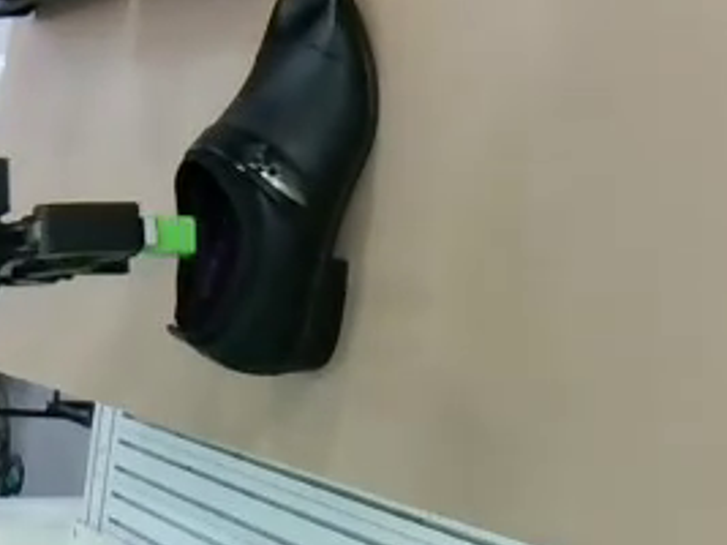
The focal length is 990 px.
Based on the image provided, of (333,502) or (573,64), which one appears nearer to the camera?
(573,64)

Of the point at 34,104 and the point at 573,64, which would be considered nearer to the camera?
the point at 573,64

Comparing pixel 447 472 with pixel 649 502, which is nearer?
pixel 649 502

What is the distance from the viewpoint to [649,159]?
481 mm

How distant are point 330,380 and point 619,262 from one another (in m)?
0.217

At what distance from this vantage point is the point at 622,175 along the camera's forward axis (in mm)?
491

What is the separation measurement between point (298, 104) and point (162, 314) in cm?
24.5

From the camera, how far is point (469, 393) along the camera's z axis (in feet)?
1.784

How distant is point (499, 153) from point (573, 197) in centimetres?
5.8

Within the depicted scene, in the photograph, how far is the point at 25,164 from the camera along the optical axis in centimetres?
99.9

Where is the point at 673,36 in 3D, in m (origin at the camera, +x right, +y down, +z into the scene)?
(0.155, -0.123, 0.479)

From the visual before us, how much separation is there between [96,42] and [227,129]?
0.382 m

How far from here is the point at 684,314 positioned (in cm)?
45.5

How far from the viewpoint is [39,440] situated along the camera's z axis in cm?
296.9

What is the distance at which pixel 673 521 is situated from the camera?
441mm

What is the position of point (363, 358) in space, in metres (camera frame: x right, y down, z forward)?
(0.000, 0.052, 0.607)

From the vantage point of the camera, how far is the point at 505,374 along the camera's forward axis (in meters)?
0.527

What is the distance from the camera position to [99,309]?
2.781 ft

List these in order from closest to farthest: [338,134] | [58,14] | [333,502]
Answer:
[338,134] < [333,502] < [58,14]

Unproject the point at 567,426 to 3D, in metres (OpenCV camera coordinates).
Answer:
(0.104, 0.077, 0.494)

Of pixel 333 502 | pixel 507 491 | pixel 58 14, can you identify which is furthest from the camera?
pixel 58 14

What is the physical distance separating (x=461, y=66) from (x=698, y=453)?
266 mm

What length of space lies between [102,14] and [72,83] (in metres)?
0.076
